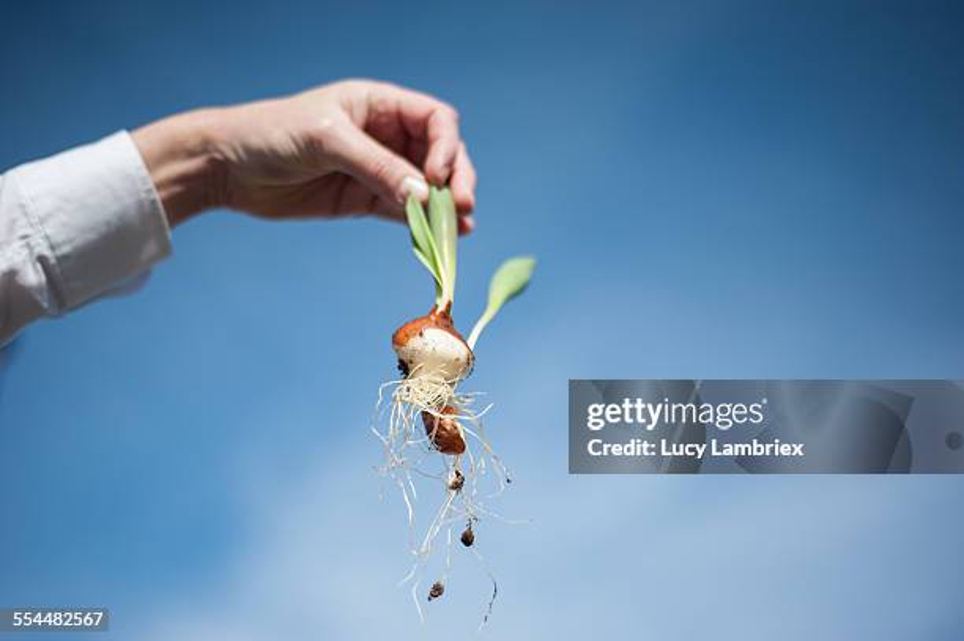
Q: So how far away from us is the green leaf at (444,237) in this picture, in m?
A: 0.904 metres
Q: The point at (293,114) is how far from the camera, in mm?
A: 910 millimetres
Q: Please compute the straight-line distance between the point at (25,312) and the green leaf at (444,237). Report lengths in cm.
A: 24.3 centimetres
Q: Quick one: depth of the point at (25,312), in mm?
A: 830 millimetres
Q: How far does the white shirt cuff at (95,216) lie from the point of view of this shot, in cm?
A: 84.0 centimetres
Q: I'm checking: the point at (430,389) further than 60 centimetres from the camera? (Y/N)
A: Y
